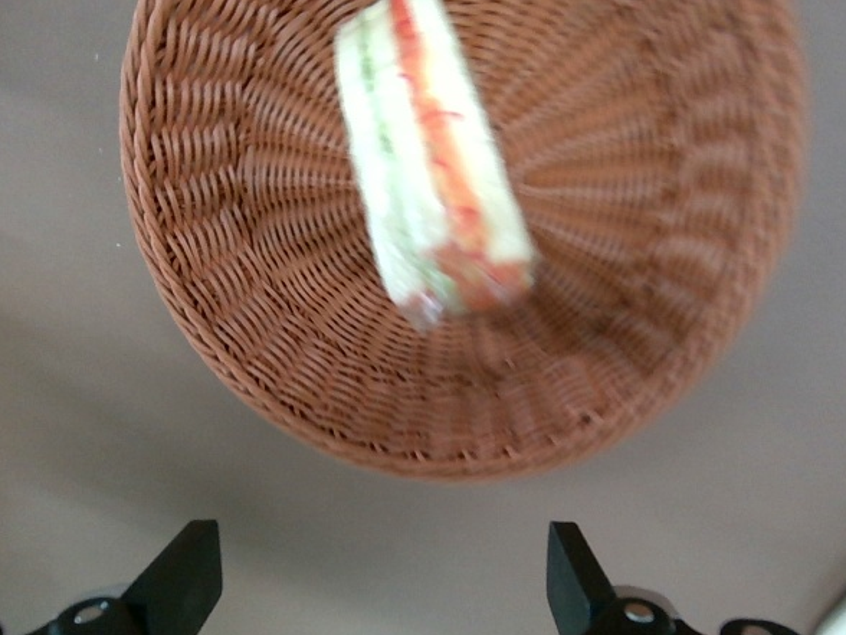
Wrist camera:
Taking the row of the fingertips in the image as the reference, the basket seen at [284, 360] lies above it.
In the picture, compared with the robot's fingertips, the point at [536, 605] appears lower.
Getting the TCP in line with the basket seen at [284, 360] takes 6.7 cm to the left and 2.3 cm up.
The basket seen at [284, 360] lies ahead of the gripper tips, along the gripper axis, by 14.9 cm.
